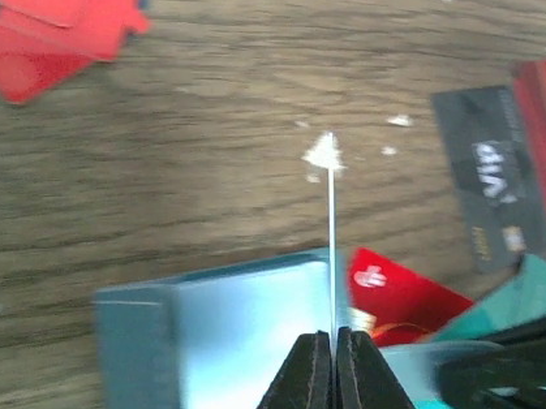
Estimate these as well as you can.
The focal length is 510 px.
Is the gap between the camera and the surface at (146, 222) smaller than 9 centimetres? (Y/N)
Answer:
N
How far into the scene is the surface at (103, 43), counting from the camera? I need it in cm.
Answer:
17.9 centimetres
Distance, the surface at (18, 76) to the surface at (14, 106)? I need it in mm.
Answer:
10 millimetres
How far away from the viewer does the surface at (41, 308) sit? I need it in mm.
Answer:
163 millimetres
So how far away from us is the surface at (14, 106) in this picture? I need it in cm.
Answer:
16.9 centimetres
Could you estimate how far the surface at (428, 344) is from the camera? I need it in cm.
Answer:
18.6 centimetres
